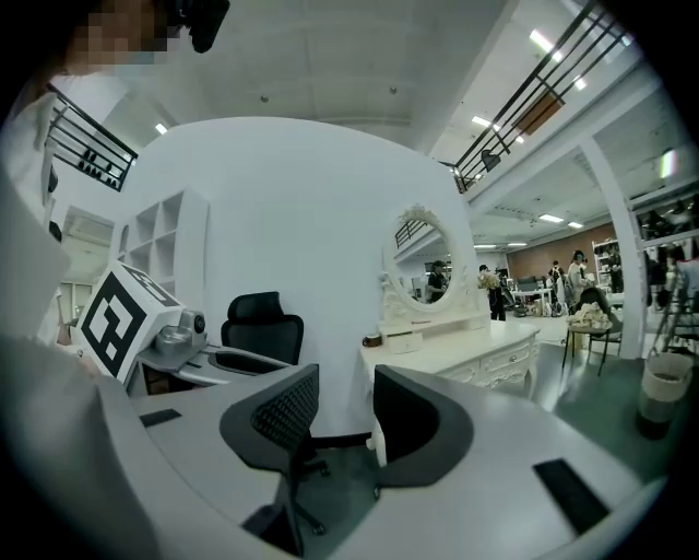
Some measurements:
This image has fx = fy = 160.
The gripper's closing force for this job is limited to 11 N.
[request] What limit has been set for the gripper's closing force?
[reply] 11 N
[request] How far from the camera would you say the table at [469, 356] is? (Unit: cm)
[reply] about 54.4 cm
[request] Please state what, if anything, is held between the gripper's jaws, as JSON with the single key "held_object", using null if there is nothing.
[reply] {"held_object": null}
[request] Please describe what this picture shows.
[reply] A wide-angle view from a gripper shows a bright indoor space with a white partition wall, a black office chair, an ornate white dressing table with a mirror, and several people in the background.
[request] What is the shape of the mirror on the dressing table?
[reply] Oval
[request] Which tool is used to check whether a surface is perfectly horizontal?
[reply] A spirit level
